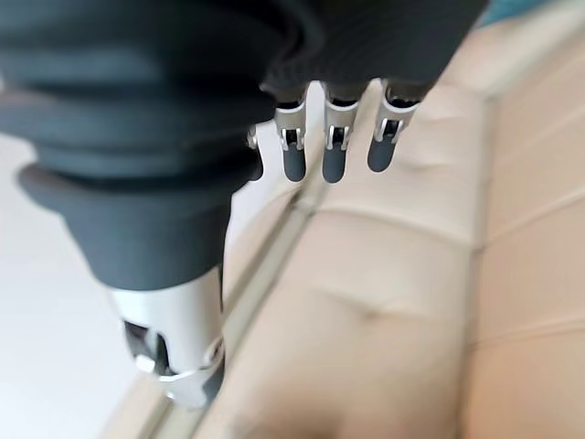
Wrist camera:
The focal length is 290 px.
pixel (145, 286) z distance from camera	63 mm
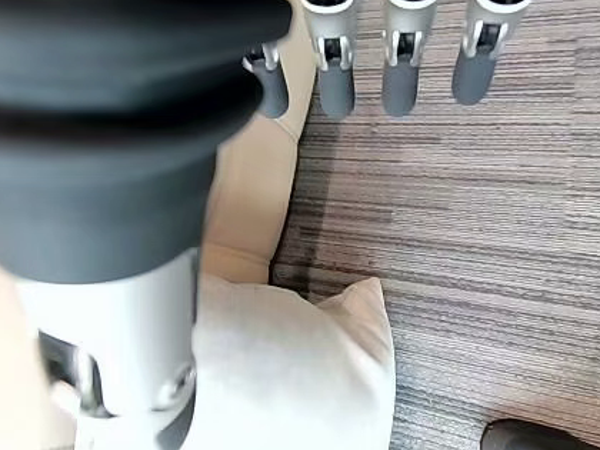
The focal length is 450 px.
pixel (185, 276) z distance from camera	99 mm
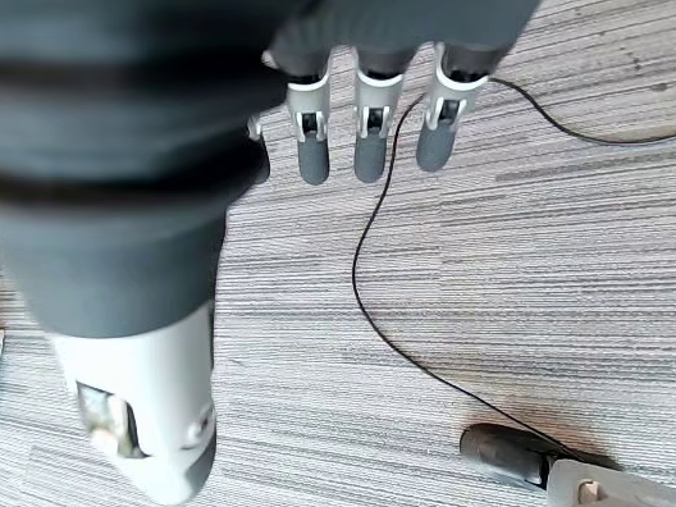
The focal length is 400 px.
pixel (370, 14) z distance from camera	65 mm
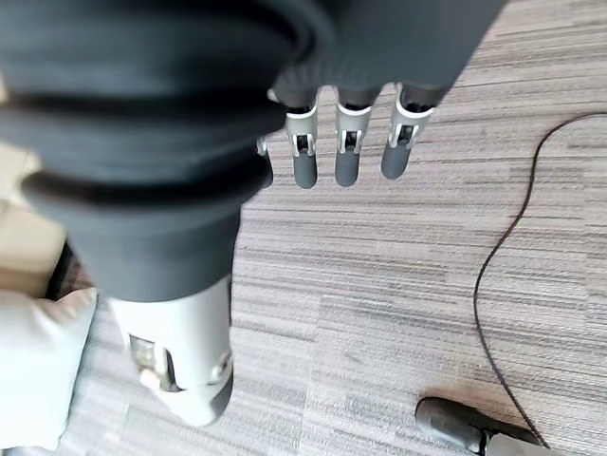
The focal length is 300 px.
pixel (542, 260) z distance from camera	530 mm
